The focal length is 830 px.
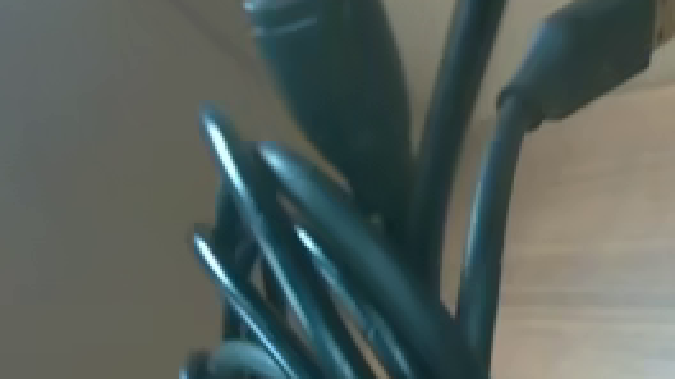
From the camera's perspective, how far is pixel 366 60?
3.92 inches

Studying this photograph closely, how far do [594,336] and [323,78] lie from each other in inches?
23.01

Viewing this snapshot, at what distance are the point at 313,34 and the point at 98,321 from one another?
3.028ft

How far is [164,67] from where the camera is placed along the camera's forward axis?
3.365ft

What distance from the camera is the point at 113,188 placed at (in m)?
0.990

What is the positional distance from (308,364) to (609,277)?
0.619 metres

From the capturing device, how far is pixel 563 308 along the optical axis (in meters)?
0.689

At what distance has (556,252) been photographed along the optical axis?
752mm

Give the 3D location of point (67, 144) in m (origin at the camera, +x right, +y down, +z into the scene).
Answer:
(-0.291, -0.046, 0.983)

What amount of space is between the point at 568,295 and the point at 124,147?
550 millimetres

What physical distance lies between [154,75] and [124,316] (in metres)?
0.279

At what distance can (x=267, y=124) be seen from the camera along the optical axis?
105.4cm

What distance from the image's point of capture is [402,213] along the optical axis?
0.331ft

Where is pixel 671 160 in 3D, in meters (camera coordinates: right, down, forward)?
(0.292, -0.027, 0.696)

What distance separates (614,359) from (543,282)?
0.502ft

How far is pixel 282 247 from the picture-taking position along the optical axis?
0.097 m

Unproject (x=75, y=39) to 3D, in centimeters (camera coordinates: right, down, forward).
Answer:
(-28.4, -16.3, 99.9)

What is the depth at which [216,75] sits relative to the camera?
3.420 ft
